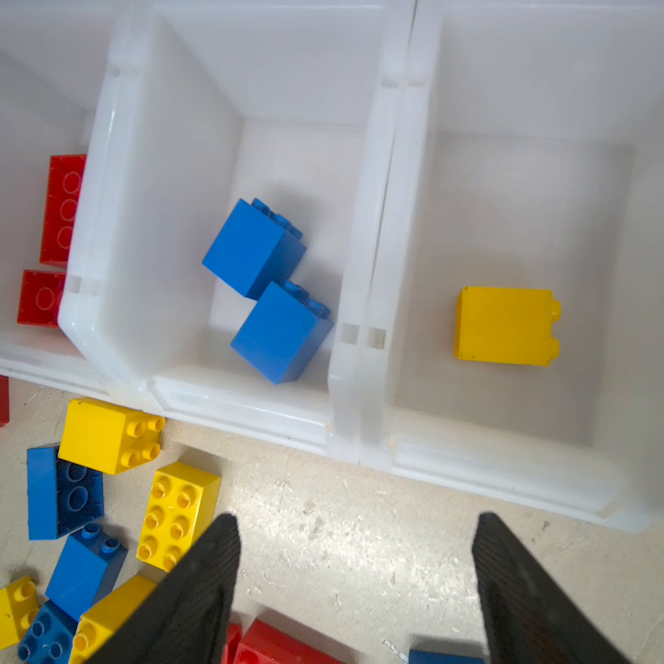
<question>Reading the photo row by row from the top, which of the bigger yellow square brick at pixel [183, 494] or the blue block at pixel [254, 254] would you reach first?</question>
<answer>the blue block</answer>
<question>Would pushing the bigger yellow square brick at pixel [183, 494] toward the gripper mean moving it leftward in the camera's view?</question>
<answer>no</answer>
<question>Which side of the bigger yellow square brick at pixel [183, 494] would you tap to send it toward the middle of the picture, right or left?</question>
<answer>left</answer>
